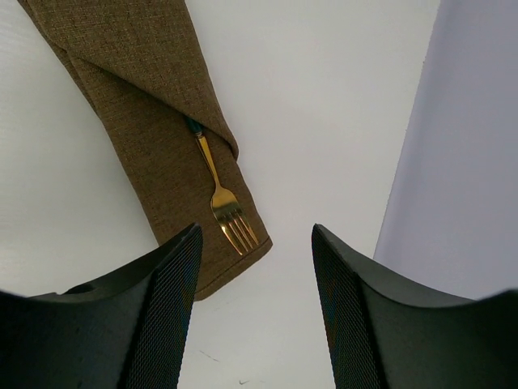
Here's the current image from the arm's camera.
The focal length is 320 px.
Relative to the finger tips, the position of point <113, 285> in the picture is lower.
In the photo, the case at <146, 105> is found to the left of the gripper.
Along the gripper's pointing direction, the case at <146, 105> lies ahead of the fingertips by 98 mm.
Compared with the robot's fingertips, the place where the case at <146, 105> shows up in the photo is higher.
